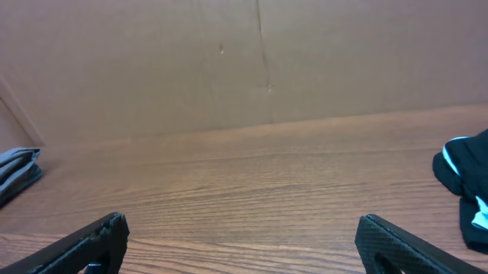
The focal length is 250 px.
How far would my fingertips travel in a straight line to get to the black garment located at (467, 185)?
I'd put it at 354 mm.

